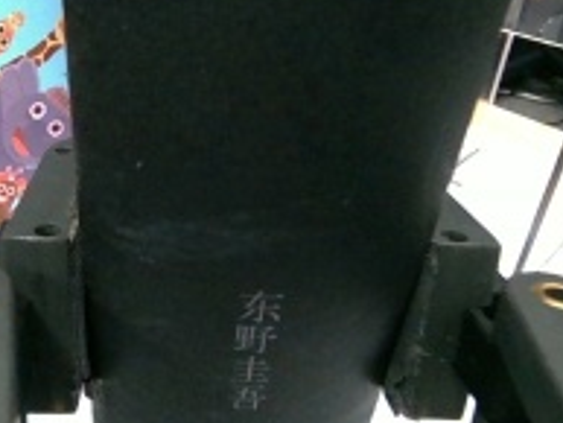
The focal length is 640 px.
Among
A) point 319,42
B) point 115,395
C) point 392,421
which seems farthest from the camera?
point 392,421

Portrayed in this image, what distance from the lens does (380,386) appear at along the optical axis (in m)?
0.090

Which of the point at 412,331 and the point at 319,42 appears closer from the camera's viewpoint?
the point at 319,42

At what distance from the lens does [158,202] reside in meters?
0.064

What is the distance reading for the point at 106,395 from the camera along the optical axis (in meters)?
0.084

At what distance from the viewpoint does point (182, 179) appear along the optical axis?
0.202 ft

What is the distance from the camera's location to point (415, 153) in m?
0.066

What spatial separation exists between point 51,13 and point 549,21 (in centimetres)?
26.3

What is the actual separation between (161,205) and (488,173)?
38.0cm

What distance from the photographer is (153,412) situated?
3.19 inches

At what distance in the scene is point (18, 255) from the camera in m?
0.071

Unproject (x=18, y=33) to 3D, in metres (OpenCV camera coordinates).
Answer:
(-0.128, -0.087, 0.291)

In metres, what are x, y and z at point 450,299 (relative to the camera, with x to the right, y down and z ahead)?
(0.020, 0.010, 0.081)

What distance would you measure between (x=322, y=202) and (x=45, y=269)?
0.109 ft

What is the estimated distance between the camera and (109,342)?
0.078m

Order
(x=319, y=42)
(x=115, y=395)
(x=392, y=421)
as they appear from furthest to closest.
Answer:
(x=392, y=421) → (x=115, y=395) → (x=319, y=42)

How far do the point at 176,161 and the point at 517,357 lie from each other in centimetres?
4.0

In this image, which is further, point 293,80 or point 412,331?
point 412,331

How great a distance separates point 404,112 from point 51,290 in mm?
44

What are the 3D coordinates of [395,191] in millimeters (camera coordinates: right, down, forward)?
(11, -2, 68)

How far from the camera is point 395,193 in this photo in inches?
2.67
